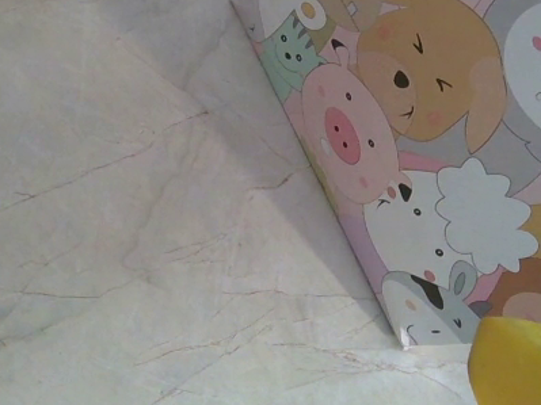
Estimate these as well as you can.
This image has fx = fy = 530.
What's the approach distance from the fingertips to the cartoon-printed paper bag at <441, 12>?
About 12.7 cm, forward only.

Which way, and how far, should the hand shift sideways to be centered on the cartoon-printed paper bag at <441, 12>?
Estimate: 8.8 cm right.

